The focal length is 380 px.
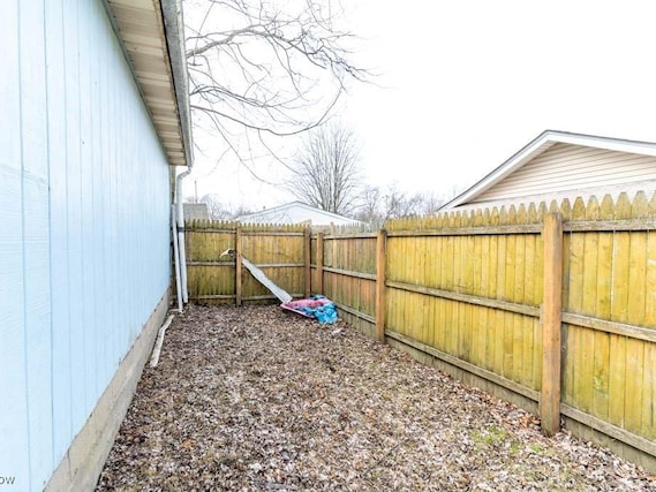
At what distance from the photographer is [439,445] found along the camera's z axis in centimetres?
282

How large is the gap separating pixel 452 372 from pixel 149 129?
4.62m

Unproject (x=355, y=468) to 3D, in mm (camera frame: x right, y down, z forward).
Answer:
(178, 1450, 2506)

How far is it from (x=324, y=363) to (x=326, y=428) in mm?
1635

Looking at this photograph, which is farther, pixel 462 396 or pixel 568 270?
pixel 462 396

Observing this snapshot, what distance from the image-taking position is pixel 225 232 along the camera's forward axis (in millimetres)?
8480

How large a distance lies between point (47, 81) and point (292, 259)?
24.2 feet

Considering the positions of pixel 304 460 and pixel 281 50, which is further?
pixel 281 50

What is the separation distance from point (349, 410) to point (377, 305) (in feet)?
7.72

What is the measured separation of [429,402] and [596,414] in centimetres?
129

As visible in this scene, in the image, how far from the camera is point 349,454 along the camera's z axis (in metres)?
2.67

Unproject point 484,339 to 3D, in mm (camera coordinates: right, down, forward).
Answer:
(1522, 910, 3775)

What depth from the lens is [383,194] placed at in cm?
2892

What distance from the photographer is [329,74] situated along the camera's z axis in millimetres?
7284

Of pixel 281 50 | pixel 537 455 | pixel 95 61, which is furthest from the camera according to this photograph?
pixel 281 50

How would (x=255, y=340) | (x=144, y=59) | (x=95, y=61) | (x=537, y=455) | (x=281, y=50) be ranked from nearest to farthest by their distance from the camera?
1. (x=95, y=61)
2. (x=537, y=455)
3. (x=144, y=59)
4. (x=255, y=340)
5. (x=281, y=50)

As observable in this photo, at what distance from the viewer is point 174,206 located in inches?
322

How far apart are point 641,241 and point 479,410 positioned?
186cm

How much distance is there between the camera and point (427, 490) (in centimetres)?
231

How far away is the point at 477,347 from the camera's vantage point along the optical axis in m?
3.85

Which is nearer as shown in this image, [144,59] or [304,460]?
[304,460]

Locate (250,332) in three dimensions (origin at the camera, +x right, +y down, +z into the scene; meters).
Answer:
(-1.24, 1.38, 6.10)

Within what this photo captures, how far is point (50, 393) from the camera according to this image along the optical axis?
1483 millimetres
